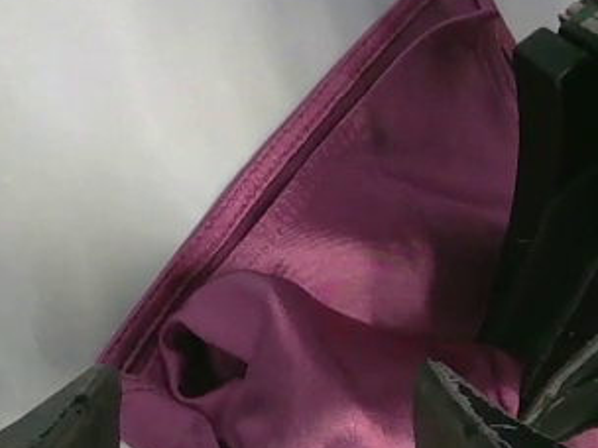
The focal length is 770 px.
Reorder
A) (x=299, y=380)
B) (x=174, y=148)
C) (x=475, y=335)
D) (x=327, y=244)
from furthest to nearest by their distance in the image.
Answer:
(x=475, y=335)
(x=327, y=244)
(x=174, y=148)
(x=299, y=380)

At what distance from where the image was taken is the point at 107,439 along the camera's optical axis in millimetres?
130

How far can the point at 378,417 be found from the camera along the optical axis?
170mm

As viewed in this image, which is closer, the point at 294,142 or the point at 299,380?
the point at 299,380

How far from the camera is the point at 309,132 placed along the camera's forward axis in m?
0.212

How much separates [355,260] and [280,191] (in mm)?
30

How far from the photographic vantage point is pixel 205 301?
181 mm

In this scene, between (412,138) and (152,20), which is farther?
(412,138)

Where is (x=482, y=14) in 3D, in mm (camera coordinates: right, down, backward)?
(57, -66, -248)

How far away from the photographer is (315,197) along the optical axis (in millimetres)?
211

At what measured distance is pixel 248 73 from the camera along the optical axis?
20.3 centimetres

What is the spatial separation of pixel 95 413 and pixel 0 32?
0.088 meters

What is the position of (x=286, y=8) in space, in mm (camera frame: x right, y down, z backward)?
(-4, -58, -212)

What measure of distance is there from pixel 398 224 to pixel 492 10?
0.257 ft

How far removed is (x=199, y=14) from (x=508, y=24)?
0.126 m

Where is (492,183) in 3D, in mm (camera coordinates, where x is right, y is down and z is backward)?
(62, -13, -252)

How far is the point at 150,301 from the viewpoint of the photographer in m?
0.181

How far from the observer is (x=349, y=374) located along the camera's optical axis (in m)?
0.171

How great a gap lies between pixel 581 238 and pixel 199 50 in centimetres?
11.1

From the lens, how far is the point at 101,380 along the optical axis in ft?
0.427

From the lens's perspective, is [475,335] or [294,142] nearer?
[294,142]

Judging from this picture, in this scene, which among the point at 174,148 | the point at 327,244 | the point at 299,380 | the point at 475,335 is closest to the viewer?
the point at 299,380

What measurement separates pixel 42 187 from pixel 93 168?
0.52 inches
